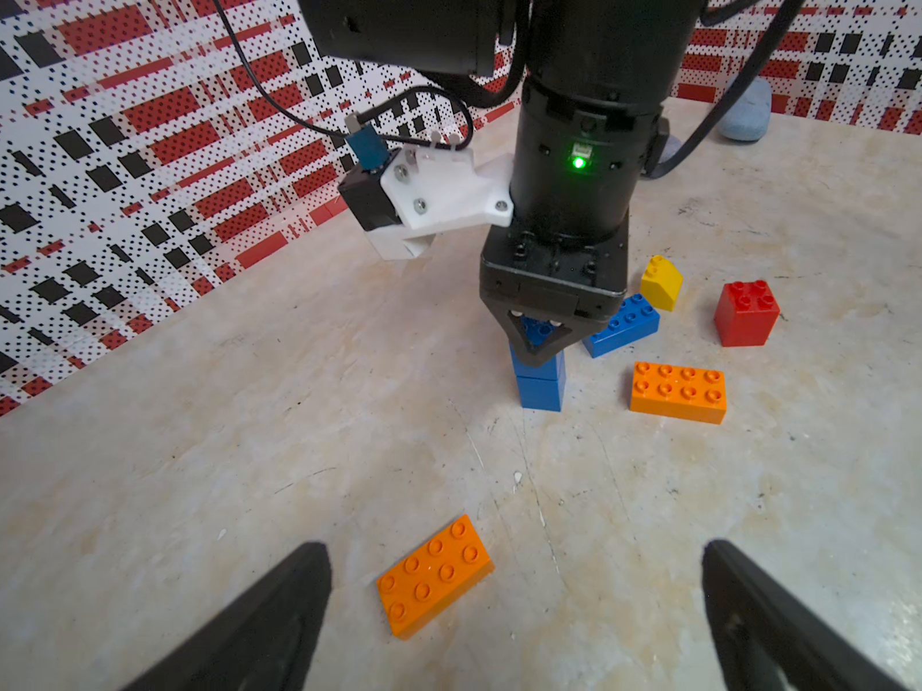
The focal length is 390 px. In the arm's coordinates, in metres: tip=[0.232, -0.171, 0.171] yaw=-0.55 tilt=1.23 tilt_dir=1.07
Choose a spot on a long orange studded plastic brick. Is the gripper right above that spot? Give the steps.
Long orange studded plastic brick: pixel (433, 573)
Going straight down, the gripper lands at: (558, 653)
Offset right in the image ≈ -0.068 m
Offset up in the image ≈ 0.035 m
Image right, in the arm's axes = (cos(yaw), sin(yaw)) = (cos(-0.55), sin(-0.55)) = (0.853, -0.523)
Image up, in the arm's axes = (-sin(yaw), cos(yaw)) = (0.523, 0.853)
Move = offset right * image right + offset up * image up = -0.068 * (0.853, -0.523) + 0.035 * (0.523, 0.853) = (-0.040, 0.065) m
Goal = tip + move = (0.232, -0.171) + (-0.040, 0.065) = (0.192, -0.106) m
Distance to move = sqrt((-0.040)^2 + 0.065^2) = 0.076 m
Lined up (within 0.02 m)? 0.076 >= 0.02, so no
